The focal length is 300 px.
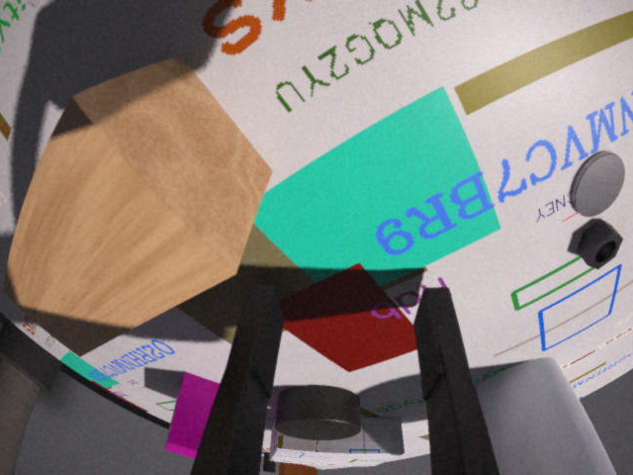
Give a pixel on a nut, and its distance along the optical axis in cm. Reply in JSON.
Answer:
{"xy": [594, 242], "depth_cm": 7.3}

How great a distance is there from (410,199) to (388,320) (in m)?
0.053

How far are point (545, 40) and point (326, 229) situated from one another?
77mm

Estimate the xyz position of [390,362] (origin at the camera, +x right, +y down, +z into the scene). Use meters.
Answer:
(0.034, 0.059, 0.132)

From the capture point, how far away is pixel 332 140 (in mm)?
68

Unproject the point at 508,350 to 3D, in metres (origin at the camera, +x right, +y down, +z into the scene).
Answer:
(0.099, 0.060, 0.128)

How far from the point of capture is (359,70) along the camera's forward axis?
2.26 inches

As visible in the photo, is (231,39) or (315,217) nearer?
(231,39)

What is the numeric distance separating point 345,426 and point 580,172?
0.512 ft

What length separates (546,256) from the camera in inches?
3.43

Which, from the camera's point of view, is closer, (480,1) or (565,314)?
(480,1)

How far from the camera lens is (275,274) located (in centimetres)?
9.7

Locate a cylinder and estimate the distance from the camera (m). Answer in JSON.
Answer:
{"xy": [317, 413], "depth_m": 0.137}

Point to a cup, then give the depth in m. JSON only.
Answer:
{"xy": [540, 423], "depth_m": 0.106}

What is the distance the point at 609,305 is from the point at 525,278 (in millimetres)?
84

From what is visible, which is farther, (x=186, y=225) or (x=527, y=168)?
(x=527, y=168)

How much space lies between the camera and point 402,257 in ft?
0.295

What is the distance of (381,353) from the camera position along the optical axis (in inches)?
4.98

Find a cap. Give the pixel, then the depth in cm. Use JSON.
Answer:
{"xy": [268, 464], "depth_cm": 27.6}

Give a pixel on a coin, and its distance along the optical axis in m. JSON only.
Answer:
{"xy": [598, 184], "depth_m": 0.065}

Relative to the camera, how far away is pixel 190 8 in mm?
49

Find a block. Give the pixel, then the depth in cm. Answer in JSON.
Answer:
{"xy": [133, 206], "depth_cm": 3.9}

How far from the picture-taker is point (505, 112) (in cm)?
5.9
